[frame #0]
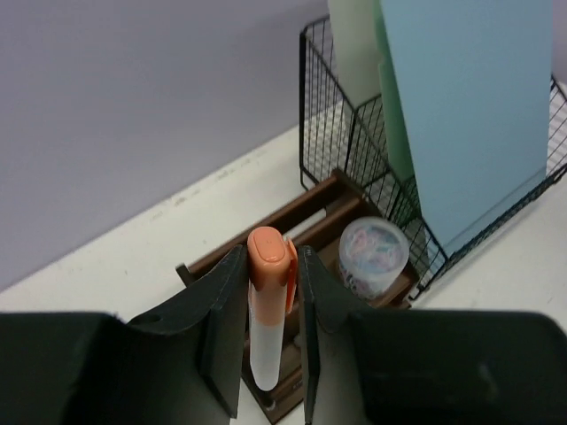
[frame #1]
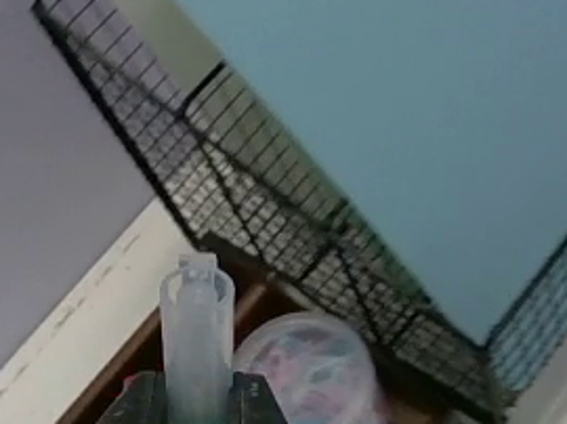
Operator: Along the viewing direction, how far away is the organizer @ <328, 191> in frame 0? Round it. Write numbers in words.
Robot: thirty-five centimetres
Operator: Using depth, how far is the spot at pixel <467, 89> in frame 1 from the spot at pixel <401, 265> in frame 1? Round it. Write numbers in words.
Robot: eight centimetres
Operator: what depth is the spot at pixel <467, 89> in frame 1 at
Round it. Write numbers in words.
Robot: thirty-seven centimetres
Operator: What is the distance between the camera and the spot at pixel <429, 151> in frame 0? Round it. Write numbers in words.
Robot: thirty-two centimetres
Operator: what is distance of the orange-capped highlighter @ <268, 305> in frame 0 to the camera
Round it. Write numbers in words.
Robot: fifteen centimetres
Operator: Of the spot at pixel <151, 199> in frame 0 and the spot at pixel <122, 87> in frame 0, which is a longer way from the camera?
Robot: the spot at pixel <151, 199> in frame 0
